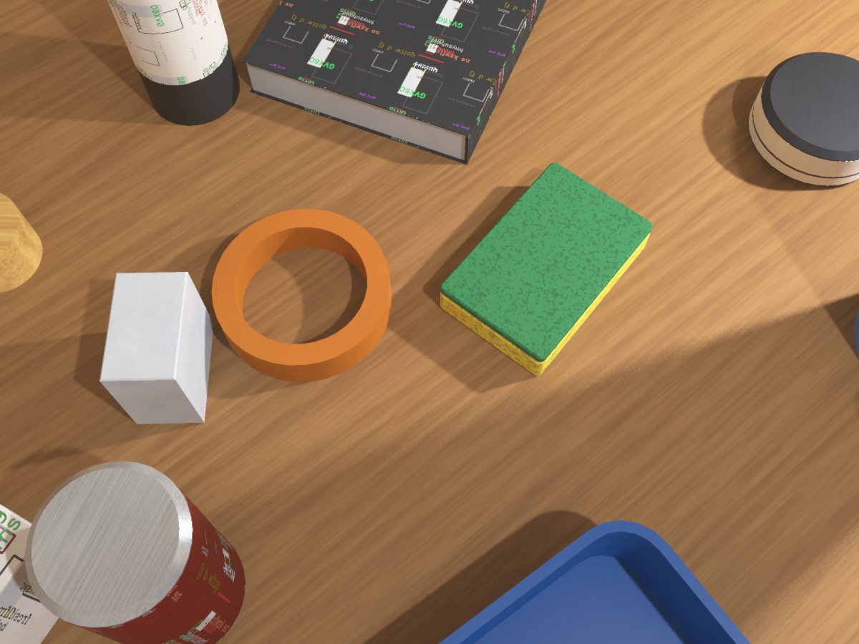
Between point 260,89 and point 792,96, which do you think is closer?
point 792,96

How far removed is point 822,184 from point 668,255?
0.111 metres

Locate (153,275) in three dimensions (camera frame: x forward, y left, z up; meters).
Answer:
(0.478, 0.145, 0.024)

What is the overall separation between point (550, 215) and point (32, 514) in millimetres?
333

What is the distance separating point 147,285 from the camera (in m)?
0.475

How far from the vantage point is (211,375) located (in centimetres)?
52.2

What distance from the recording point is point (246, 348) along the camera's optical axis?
50.3 centimetres

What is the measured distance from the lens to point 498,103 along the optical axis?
0.607 meters

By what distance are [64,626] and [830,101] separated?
0.530 m

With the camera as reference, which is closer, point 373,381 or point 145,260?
point 373,381

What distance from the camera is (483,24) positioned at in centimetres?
59.8

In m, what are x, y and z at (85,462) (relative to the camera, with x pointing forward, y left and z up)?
(0.500, 0.189, -0.077)

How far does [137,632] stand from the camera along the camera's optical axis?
0.372 meters

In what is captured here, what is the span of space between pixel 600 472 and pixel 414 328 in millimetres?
135

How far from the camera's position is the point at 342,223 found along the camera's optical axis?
53.8 centimetres

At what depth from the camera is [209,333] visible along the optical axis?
524 mm

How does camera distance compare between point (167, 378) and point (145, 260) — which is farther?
point (145, 260)
